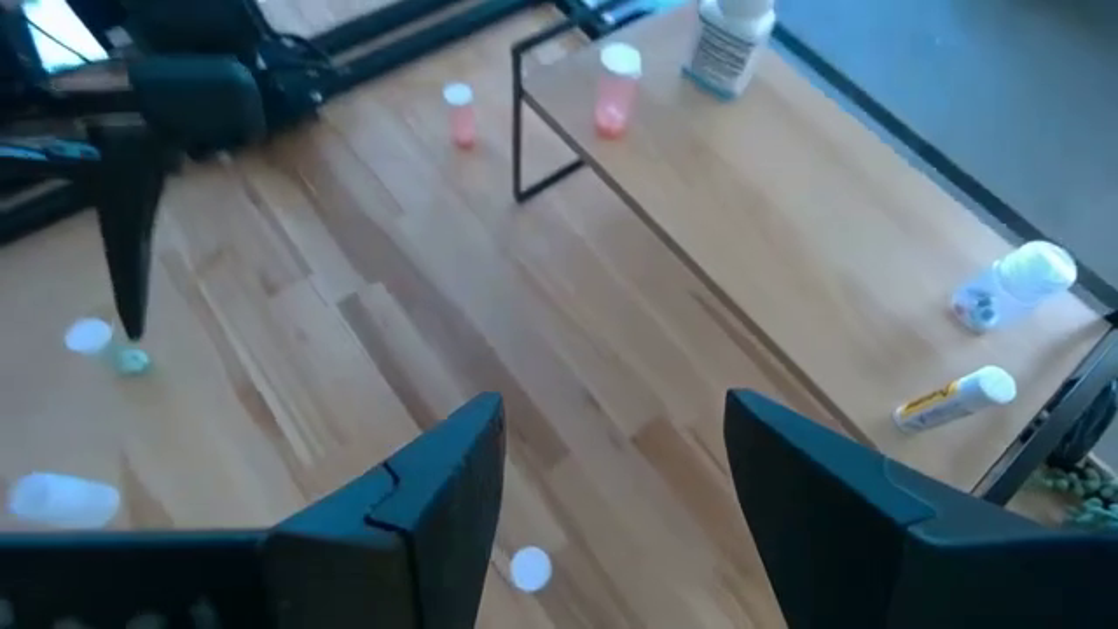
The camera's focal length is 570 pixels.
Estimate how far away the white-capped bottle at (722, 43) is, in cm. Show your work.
Real size ≈ 4.5 cm
Edges: (697, 37), (758, 52)
Size in pixels = sqrt((758 - 697)^2 + (52 - 37)^2) = 63 px
Depth = focal length * real size / size in pixels = 570 * 4.5 / 63 = 40.7 cm
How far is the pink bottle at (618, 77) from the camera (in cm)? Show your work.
Real size ≈ 6.1 cm
Edges: (612, 136), (623, 44)
Size in pixels = sqrt((623 - 612)^2 + (136 - 44)^2) = 93 px
Depth = focal length * real size / size in pixels = 570 * 6.1 / 93 = 37.4 cm
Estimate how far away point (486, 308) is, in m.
0.51
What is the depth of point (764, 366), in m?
0.51
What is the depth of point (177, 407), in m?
0.45
